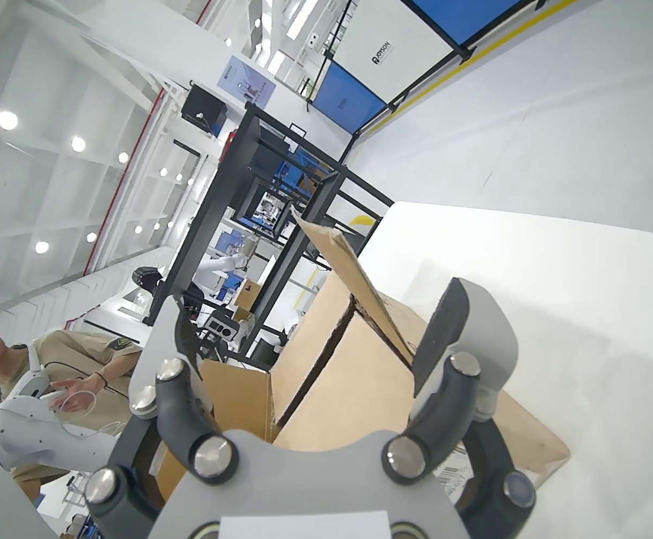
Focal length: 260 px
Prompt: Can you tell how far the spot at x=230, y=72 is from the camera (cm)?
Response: 254.3 cm

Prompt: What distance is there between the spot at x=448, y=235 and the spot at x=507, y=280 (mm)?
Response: 163 mm

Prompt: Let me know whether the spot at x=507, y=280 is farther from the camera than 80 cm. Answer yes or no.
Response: no

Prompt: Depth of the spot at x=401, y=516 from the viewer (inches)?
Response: 1.9 in

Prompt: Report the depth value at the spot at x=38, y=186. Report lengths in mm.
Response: 3143 mm

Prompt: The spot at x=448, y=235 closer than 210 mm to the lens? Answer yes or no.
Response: no

